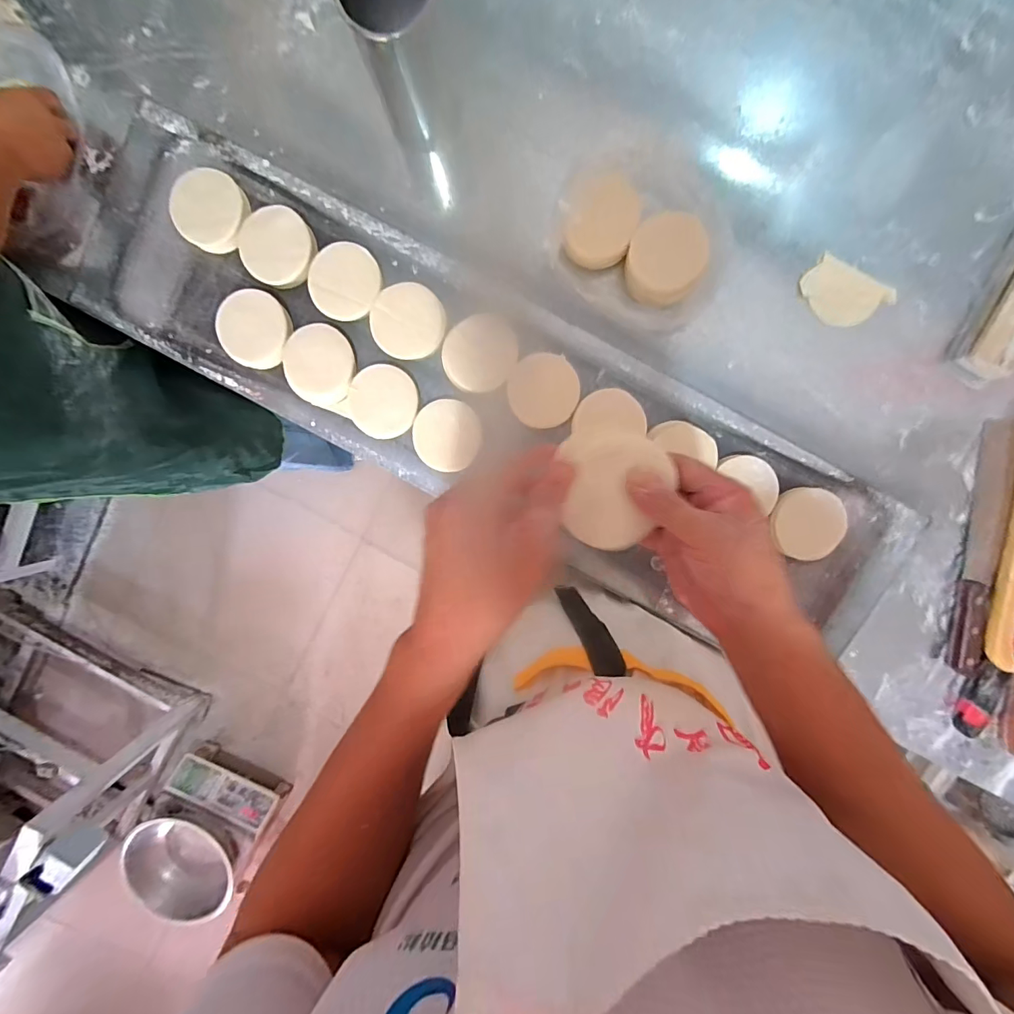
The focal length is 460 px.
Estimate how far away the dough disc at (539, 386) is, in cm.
56.1
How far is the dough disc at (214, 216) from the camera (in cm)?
55.1
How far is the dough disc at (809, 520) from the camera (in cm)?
58.2
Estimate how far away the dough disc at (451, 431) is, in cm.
56.8
